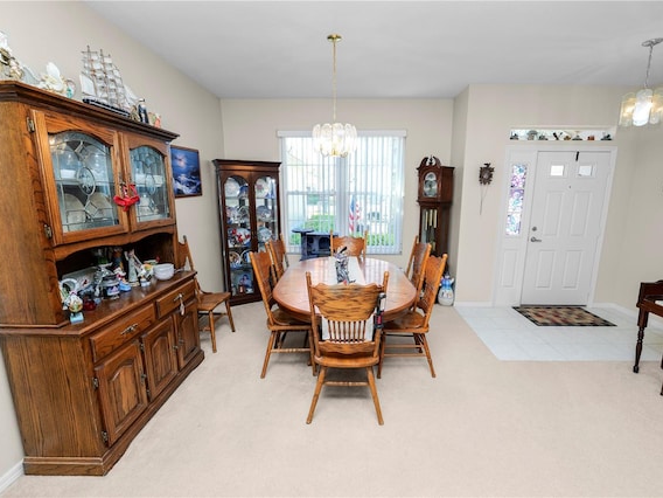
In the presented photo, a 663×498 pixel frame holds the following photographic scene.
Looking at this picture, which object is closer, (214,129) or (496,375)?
(496,375)

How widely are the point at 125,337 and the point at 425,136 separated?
13.6ft

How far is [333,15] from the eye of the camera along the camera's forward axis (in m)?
2.17

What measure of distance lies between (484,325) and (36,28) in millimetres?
4442

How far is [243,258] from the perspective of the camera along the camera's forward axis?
423 cm

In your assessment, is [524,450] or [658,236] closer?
[524,450]

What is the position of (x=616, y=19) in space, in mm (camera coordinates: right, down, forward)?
(2079, -1668, 2084)

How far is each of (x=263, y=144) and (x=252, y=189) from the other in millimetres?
841

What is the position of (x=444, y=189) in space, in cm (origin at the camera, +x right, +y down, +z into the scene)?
(156, -81, 406)

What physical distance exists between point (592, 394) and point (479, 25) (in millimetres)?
2955

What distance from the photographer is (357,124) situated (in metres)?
4.33

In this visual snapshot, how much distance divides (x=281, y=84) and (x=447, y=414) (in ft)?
12.5

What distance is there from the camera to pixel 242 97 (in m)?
4.28

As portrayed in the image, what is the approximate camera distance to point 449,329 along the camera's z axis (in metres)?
3.39

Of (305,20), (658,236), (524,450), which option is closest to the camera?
(524,450)

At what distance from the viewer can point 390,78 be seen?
3.42 m

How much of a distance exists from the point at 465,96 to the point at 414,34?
5.59 ft

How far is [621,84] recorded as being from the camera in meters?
3.42

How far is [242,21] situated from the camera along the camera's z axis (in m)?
2.28

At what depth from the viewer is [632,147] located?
3573 millimetres

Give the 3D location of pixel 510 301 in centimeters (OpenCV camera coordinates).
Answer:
(249, 72, 404)

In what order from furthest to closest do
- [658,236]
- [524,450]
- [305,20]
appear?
[658,236], [305,20], [524,450]

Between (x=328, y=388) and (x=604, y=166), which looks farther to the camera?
(x=604, y=166)
